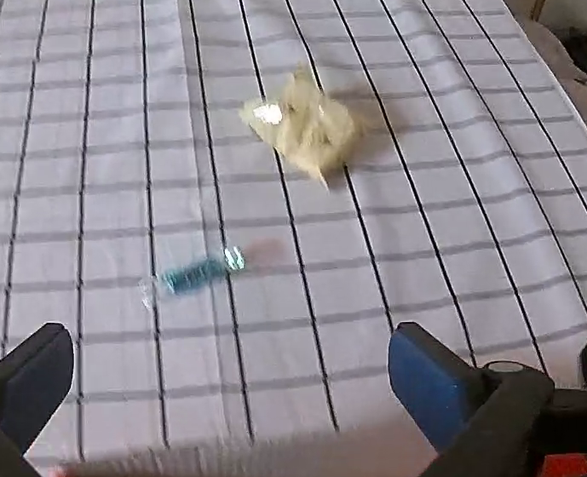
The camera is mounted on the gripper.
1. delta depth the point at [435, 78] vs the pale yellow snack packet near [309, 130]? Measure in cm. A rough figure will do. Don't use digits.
Nine centimetres.
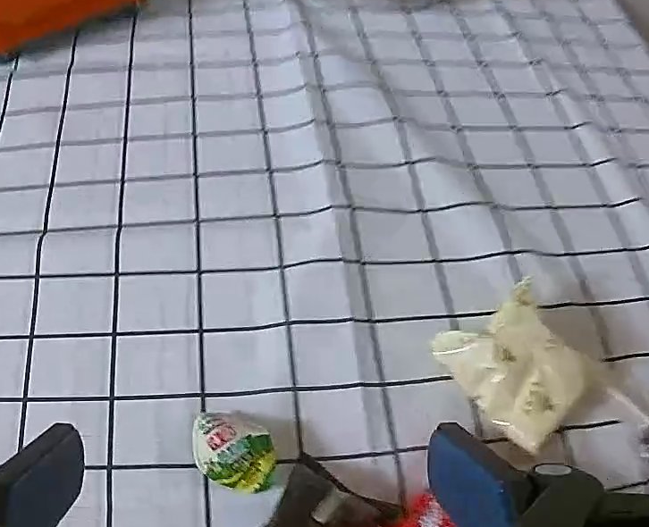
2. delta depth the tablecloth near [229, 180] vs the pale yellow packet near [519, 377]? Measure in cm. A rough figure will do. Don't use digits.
Nine centimetres.
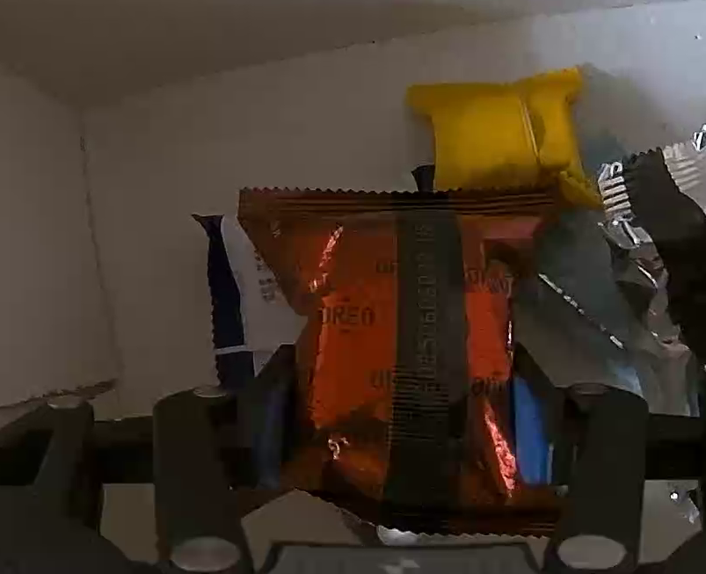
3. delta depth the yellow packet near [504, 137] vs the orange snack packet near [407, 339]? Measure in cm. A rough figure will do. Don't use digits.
Five centimetres.
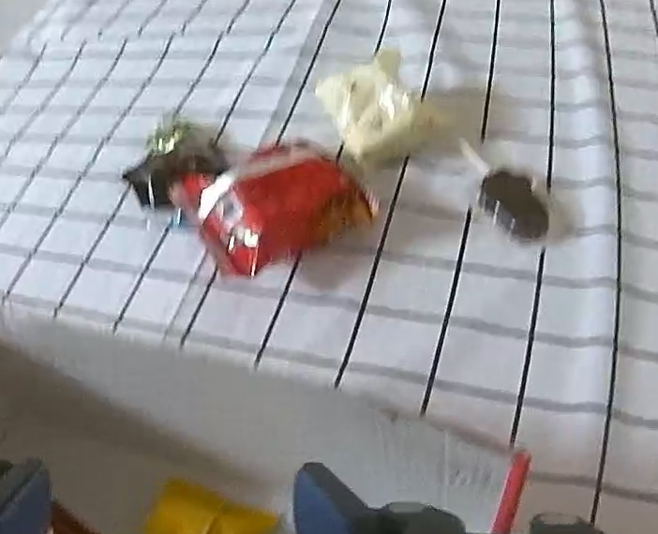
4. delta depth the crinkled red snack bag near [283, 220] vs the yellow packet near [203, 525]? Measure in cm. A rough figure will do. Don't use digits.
Ten centimetres.
